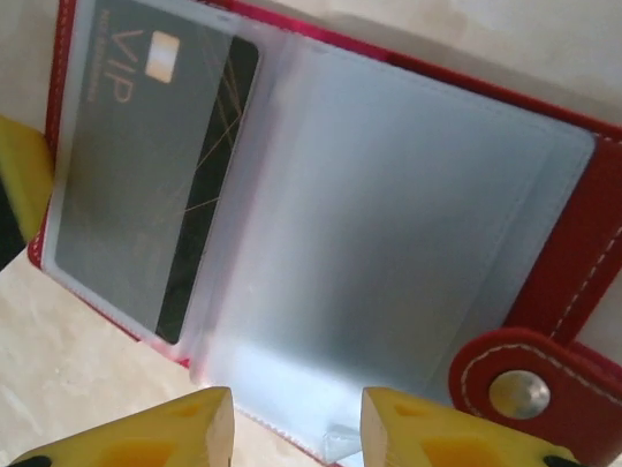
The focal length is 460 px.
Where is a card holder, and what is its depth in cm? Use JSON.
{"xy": [411, 209], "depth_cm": 9.7}
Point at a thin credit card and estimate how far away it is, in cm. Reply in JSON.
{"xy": [154, 117], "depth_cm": 11.9}
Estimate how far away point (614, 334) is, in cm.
9.1
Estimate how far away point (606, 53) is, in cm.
8.3
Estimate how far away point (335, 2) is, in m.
0.103
